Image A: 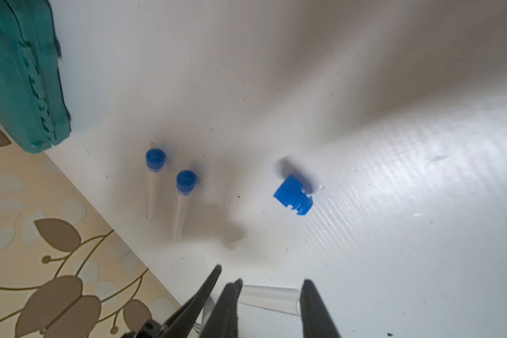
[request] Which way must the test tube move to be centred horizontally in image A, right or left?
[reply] right
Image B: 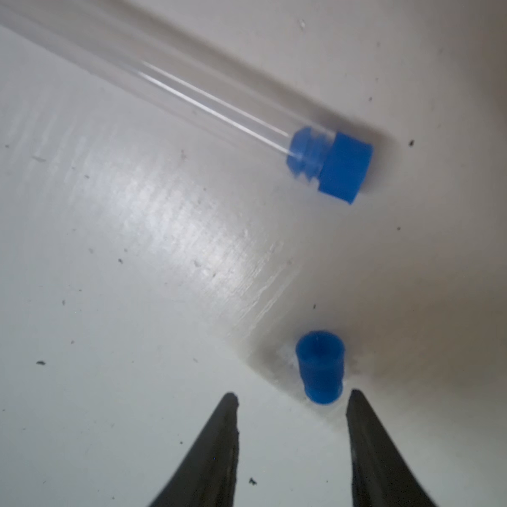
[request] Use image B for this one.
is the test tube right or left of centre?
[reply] left
